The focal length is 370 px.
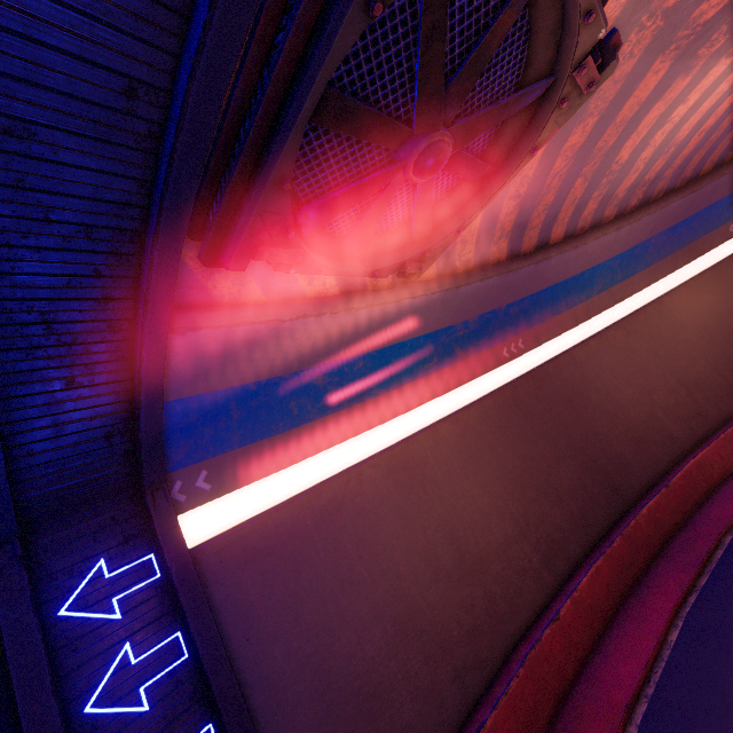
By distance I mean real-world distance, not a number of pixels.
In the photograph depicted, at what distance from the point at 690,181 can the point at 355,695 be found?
2448 centimetres

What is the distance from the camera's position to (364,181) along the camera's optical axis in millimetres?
5871

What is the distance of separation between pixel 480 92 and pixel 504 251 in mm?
7905

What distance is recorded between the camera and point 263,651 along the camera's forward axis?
288 inches

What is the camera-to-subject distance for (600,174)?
1277 cm

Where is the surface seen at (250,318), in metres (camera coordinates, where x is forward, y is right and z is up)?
(7.66, -2.43, 0.99)

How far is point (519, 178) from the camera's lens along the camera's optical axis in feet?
33.5

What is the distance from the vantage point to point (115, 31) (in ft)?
11.1

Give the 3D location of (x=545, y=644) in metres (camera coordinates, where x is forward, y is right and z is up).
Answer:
(9.89, 4.84, -7.50)

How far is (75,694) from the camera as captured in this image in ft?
17.5

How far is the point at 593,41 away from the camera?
5.56m

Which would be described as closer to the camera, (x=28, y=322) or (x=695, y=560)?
(x=28, y=322)

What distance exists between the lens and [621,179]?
14.0 metres

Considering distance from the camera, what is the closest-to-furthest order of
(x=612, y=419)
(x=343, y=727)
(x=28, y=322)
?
(x=28, y=322), (x=343, y=727), (x=612, y=419)

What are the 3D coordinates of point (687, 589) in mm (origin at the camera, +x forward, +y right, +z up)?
(10570, 9266, -6425)

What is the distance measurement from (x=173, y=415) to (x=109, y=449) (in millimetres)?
1234

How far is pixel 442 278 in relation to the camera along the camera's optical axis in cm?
1197

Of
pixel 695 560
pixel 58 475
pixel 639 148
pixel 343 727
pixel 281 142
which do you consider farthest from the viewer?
pixel 639 148

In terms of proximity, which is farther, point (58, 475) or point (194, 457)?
point (194, 457)

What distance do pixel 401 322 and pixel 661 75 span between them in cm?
899

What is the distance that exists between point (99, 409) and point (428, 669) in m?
9.24

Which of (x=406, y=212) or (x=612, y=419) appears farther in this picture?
(x=612, y=419)

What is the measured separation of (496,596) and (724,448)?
12.9 m
